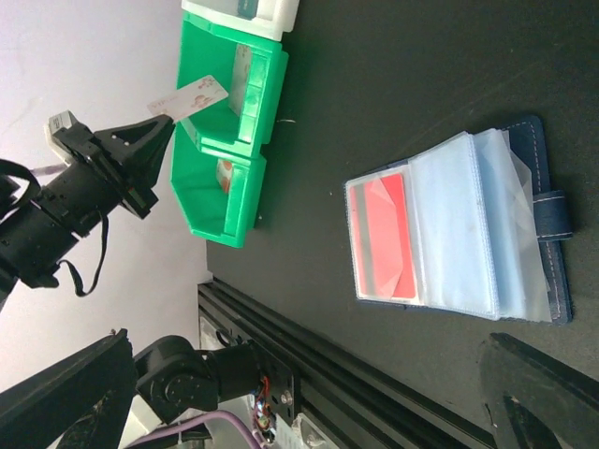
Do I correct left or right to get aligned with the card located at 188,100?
left
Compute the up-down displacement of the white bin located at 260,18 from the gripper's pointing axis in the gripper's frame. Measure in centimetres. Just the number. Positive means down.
-9.8
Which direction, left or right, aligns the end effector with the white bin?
left
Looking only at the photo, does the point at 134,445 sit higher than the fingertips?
no
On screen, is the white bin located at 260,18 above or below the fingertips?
above
